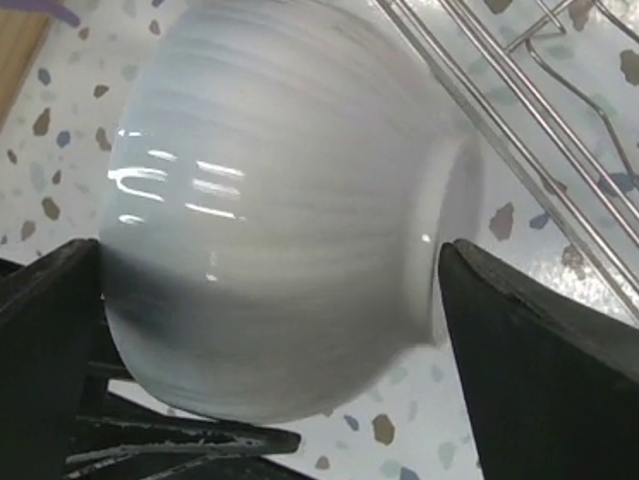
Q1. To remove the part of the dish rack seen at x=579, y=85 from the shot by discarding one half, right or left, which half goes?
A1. Right.

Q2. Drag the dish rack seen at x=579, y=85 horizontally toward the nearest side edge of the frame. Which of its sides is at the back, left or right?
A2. Left.

